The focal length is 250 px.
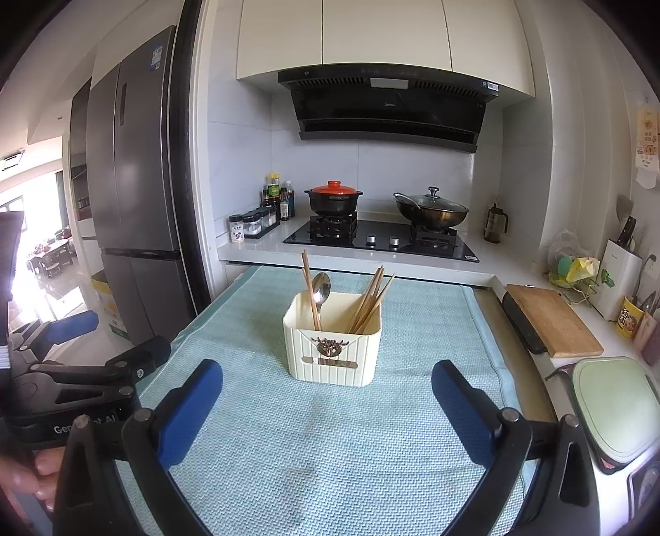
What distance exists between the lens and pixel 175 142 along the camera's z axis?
68.8cm

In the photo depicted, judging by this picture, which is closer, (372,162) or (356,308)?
(356,308)

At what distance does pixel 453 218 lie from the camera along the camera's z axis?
87.7cm

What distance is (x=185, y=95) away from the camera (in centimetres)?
59.5

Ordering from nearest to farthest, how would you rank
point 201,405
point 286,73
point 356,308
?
point 201,405, point 356,308, point 286,73

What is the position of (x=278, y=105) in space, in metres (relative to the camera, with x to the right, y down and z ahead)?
(-0.264, -0.997, 1.127)

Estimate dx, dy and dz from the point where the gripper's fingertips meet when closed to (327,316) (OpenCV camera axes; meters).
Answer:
(0.002, 0.027, 0.383)

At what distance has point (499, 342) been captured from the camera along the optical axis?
20.44 inches

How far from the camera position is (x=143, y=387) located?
393mm

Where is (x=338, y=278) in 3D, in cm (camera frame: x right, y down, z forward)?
(4.1, -2.1, 80.9)

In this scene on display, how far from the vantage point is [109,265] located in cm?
112.5

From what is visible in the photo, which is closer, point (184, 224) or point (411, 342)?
point (411, 342)

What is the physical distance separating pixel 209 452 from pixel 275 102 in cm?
151.9

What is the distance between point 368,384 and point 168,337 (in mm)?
1238

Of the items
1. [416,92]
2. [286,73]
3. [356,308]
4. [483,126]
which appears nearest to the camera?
[356,308]

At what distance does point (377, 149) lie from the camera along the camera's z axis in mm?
1145

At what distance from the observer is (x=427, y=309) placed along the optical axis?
2.177ft

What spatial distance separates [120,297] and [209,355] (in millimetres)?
1284

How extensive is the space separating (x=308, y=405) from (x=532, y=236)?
101.4 cm

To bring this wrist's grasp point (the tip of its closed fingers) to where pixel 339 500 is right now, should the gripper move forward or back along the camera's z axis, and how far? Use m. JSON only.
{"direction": "forward", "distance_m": 0.121}

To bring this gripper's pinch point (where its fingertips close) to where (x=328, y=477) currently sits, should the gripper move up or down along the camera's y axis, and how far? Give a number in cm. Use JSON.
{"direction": "down", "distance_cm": 23.4}

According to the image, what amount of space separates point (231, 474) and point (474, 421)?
0.36m

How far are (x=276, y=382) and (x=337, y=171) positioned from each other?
1.13m

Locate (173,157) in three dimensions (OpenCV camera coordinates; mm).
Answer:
(-557, -469, 718)

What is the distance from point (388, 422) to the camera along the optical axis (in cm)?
36.6

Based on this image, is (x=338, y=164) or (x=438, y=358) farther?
(x=338, y=164)

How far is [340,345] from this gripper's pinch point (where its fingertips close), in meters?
0.27
